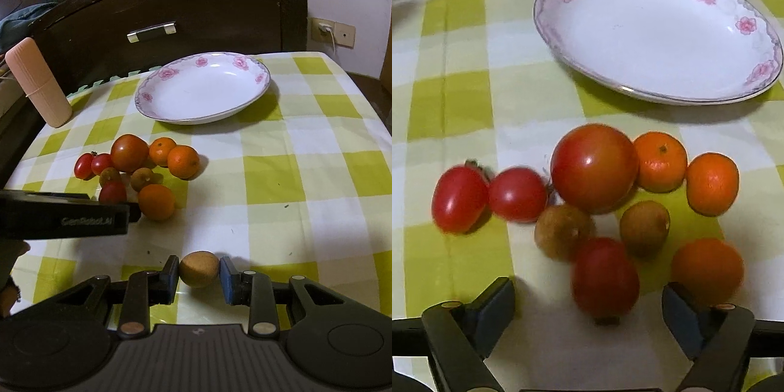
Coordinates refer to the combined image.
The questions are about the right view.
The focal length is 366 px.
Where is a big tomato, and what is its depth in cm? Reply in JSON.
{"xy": [593, 168], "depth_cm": 16.2}
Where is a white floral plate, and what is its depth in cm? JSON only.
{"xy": [658, 31], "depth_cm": 26.3}
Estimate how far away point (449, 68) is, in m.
0.23
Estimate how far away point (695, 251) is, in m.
0.16
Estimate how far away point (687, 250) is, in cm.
16.0
